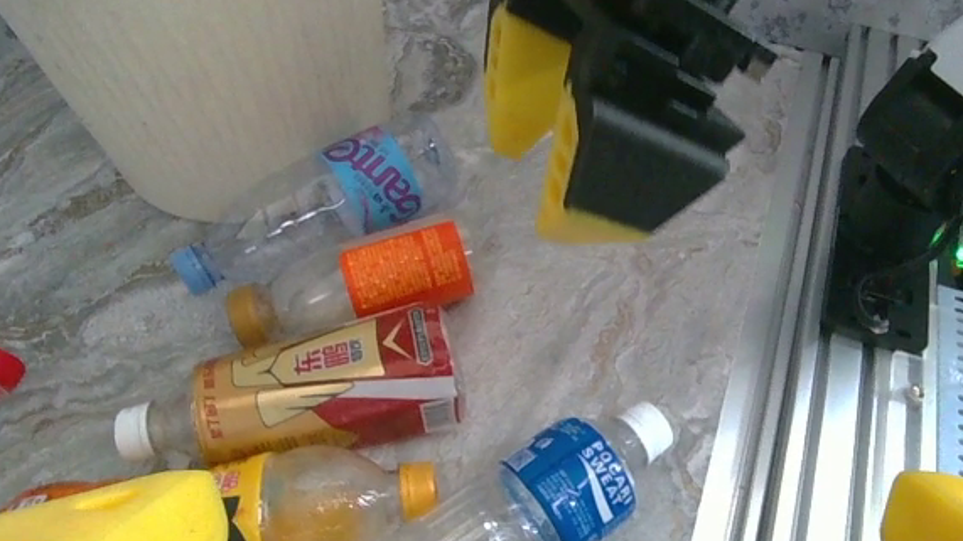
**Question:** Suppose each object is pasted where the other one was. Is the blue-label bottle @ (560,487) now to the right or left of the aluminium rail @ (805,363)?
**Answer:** Right.

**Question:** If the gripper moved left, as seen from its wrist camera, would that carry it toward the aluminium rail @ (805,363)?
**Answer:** No.

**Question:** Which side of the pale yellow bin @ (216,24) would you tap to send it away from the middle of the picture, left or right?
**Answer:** Right.

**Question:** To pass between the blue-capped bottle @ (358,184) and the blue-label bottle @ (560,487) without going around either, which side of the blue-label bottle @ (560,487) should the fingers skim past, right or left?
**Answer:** Left.

